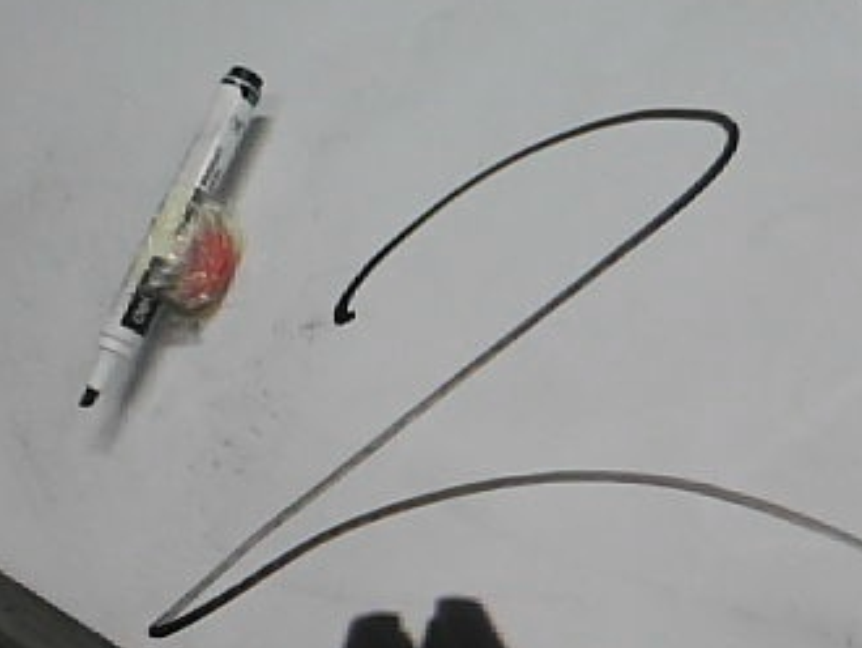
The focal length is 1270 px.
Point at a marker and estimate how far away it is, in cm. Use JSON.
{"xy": [212, 152], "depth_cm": 47.0}
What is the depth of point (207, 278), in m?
0.460
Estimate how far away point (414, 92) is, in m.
0.453
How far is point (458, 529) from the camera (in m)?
0.366
